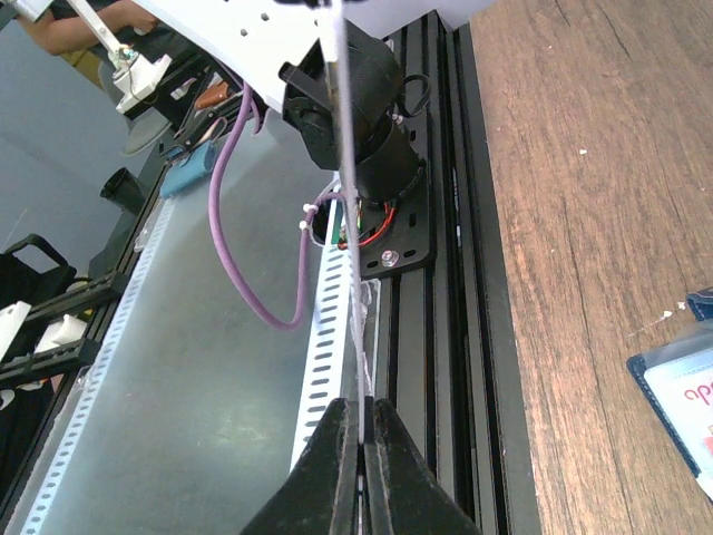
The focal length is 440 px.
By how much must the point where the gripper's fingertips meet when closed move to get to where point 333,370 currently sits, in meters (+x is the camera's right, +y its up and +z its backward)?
(-0.018, -0.048, -0.252)

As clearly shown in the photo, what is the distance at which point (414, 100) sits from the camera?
1.555ft

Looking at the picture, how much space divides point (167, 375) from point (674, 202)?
0.480 m

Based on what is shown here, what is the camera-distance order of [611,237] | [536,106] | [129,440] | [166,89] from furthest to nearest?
[166,89], [129,440], [536,106], [611,237]

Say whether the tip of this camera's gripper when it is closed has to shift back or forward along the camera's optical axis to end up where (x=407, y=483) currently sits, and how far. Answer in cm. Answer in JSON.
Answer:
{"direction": "back", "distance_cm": 3.5}

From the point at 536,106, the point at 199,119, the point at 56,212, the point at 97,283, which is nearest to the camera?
the point at 536,106

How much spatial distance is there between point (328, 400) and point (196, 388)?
17.0 cm

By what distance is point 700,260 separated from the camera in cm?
24.3

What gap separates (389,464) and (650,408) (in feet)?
0.712

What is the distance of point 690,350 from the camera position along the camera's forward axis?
0.216 m

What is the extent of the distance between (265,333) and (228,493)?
138 mm

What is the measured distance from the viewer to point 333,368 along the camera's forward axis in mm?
348

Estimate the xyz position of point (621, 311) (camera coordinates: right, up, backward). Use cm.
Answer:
(15.6, -2.6, -25.2)

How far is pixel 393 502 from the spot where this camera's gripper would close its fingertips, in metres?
0.038

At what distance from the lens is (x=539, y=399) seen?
0.829 ft

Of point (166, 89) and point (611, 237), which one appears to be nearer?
point (611, 237)

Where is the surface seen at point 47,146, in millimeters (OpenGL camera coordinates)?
(-2003, 788, -2805)

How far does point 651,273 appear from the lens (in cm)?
25.4

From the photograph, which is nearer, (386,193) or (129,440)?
(386,193)

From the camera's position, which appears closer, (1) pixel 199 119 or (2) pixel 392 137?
(2) pixel 392 137

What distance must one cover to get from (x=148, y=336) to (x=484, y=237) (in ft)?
1.394

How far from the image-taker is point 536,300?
0.935 ft

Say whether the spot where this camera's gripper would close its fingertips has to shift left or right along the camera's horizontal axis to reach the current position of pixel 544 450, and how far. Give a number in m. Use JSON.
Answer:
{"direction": "right", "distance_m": 0.103}

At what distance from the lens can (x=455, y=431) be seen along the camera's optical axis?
0.270 m

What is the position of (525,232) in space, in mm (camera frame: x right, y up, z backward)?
(125, 26, -317)

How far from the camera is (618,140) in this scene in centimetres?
31.2

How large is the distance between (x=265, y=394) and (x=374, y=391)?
0.112 meters
